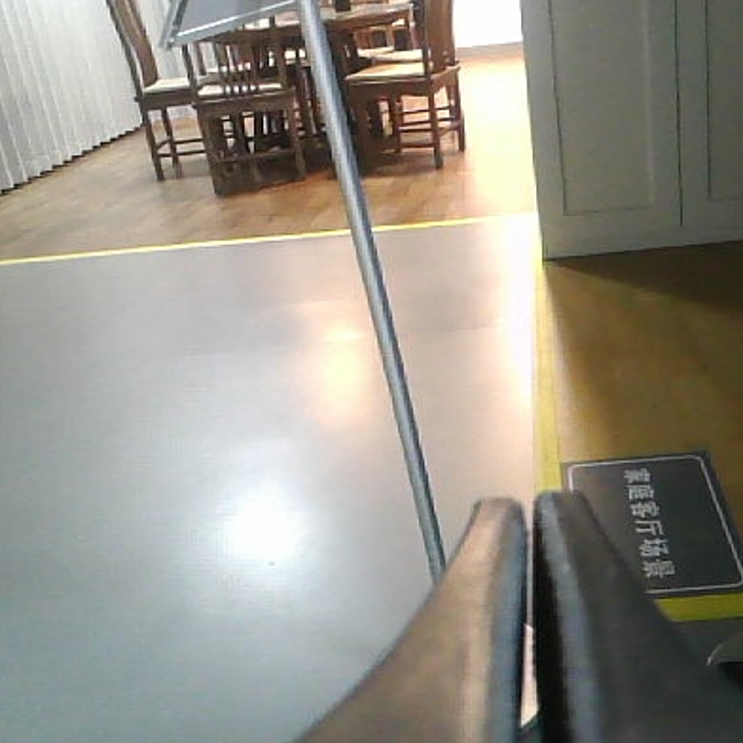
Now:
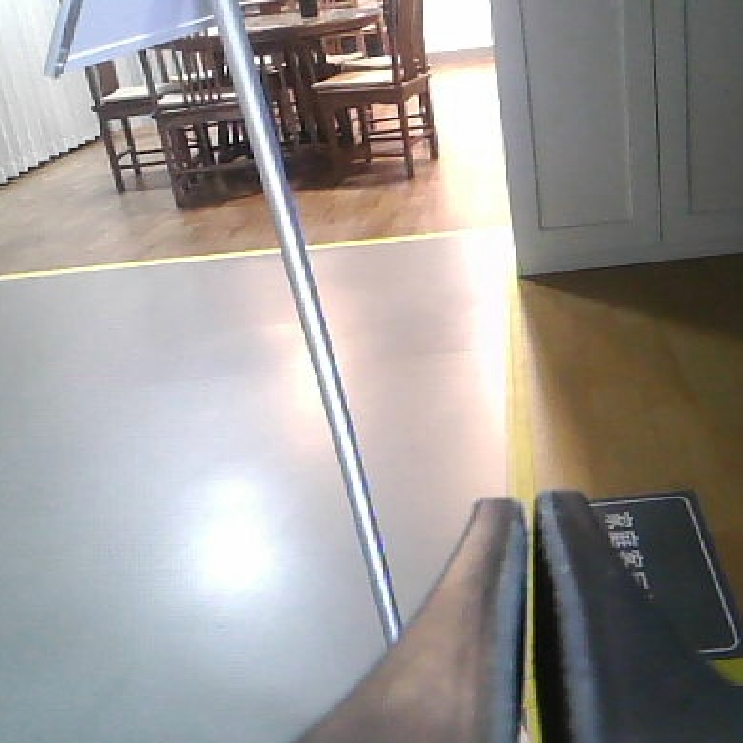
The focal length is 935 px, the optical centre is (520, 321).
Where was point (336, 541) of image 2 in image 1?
[374, 491]
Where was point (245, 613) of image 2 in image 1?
[293, 551]
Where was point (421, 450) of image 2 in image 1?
[452, 414]
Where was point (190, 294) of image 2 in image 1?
[230, 274]
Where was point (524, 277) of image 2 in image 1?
[549, 260]
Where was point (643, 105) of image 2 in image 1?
[665, 95]
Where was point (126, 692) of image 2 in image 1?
[187, 617]
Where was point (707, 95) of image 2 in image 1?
[727, 86]
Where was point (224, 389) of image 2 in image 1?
[266, 360]
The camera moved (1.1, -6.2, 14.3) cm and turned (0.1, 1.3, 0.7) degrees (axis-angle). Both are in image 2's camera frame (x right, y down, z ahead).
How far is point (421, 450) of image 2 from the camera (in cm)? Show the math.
Match in image 1: (452, 414)
Lens distortion: small
Without the rotation = (452, 414) rotated by (-0.1, -1.3, -0.7) degrees = (432, 417)
Parallax in y = 417 − 450 = -33 px
Pixels from centre = 417 − 321 = 96 px
Depth = (focal length × move down − pixels from centre × move ahead) / parallax = (935 × (-6.2) − 96 × 14.3) / (-33) = (-5797 − 1372.8) / (-33) = -7169.8 / (-33) = 217.3 cm
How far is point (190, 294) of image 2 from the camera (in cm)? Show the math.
Match in image 1: (230, 274)
Lens distortion: small
Without the rotation = (230, 274) rotated by (-0.1, -1.3, -0.7) degrees = (206, 279)
Parallax in x = 206 − 190 = 16 px
Pixels from centre = 206 − 520 = -314 px
Depth = (focal length × move right − pixels from centre × move ahead) / parallax = (935 × 1.1 − (-314) × 14.3) / 16 = (1028.5 − (-4490.2)) / 16 = 5518.7 / 16 = 344.9 cm
